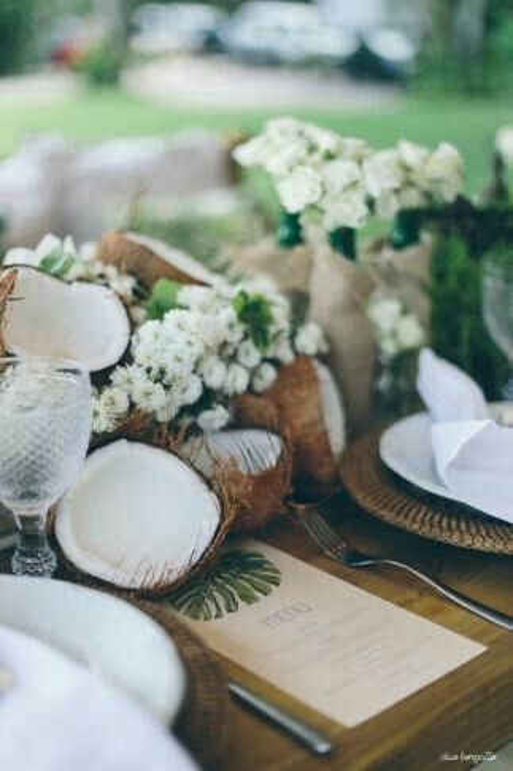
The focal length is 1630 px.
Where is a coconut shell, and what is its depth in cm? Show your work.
Location: (216, 484)
Endpoints: (151, 596), (161, 428)
Apparent span = sqrt((161 - 151)^2 + (596 - 428)^2) = 168 px
Physical span: about 11.6 cm
Depth = focal length * physical span / apparent span = 1630 * 11.6 / 168 = 112.5 cm
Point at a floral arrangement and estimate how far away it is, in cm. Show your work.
Location: (205, 356)
Endpoints: (94, 409), (291, 313)
Apparent span = sqrt((291 - 94)^2 + (409 - 313)^2) = 219 px
Physical span: about 16.1 cm
Depth = focal length * physical span / apparent span = 1630 * 16.1 / 219 = 119.8 cm
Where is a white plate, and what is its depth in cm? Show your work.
Location: (418, 452)
Endpoints: (389, 468), (509, 402)
Apparent span = sqrt((509 - 389)^2 + (468 - 402)^2) = 137 px
Physical span: about 10.3 cm
Depth = focal length * physical span / apparent span = 1630 * 10.3 / 137 = 122.5 cm
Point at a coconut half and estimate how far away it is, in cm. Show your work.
Location: (137, 517)
Endpoints: (54, 515), (219, 520)
Apparent span = sqrt((219 - 54)^2 + (520 - 515)^2) = 165 px
Physical span: about 11.0 cm
Depth = focal length * physical span / apparent span = 1630 * 11.0 / 165 = 108.7 cm
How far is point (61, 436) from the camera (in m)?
1.02
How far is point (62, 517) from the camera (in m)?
1.08
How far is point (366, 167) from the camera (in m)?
1.34
